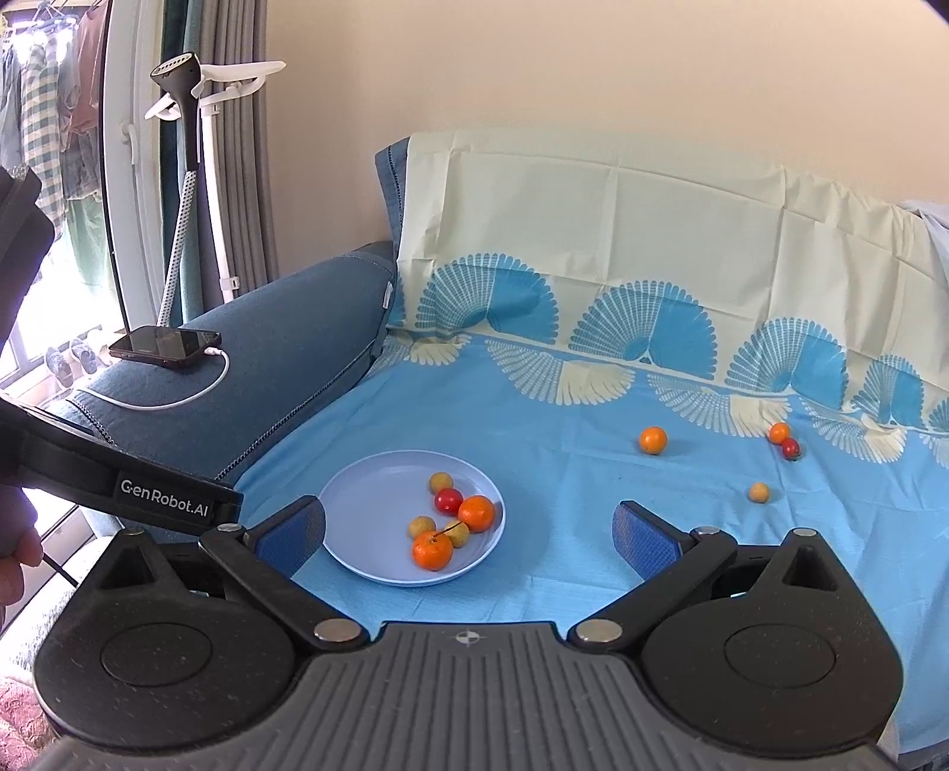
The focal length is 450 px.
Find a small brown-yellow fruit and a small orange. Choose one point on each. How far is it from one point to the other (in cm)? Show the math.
Small brown-yellow fruit: at (420, 525), depth ≈ 43.1 cm
Small orange: at (475, 512), depth ≈ 44.3 cm
Offset across the image ≈ 5.7 cm
Depth offset = 44.3 - 43.1 = 1.2 cm
Distance = √(offset across the image² + depth offset²) = √(5.7² + 1.2²) = 5.8 cm
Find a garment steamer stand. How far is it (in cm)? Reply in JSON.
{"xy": [182, 76], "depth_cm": 54.2}
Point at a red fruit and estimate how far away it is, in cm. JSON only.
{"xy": [449, 499], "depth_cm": 46.7}
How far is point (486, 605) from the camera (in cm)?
37.4
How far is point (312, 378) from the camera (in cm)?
62.1
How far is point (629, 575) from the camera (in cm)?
39.7
